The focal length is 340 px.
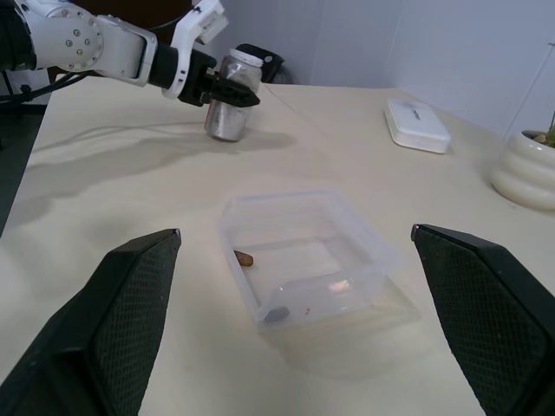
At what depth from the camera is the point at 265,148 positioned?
0.472 metres

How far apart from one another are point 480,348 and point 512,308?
1.4 cm

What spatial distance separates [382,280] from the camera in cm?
25.8

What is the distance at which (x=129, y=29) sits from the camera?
332 millimetres

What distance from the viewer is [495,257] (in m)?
0.072

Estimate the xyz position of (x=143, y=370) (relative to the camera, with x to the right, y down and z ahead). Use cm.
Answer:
(-2.8, 3.6, 7.3)

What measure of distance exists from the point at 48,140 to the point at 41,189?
4.28 inches

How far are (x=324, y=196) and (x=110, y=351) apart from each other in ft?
0.938

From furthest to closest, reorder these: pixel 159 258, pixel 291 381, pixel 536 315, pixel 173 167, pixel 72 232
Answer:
1. pixel 173 167
2. pixel 72 232
3. pixel 291 381
4. pixel 159 258
5. pixel 536 315

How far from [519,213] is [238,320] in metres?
0.382

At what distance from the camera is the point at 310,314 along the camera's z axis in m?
0.240

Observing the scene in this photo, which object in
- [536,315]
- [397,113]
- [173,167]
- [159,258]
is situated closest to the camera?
[536,315]

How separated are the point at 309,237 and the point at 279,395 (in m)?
0.149

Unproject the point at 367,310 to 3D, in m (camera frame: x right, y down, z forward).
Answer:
(0.071, 0.079, 0.255)

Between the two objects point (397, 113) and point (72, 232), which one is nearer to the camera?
point (72, 232)

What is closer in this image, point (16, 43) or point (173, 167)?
point (16, 43)

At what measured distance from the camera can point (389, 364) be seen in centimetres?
21.8

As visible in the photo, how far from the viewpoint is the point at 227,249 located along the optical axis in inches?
10.67

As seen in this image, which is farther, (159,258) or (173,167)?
(173,167)

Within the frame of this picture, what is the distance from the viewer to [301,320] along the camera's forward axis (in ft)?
0.781

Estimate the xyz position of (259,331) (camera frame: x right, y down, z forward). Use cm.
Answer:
(-0.9, 8.4, 22.6)

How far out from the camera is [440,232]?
0.088 m

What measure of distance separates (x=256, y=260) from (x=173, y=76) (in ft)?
0.749
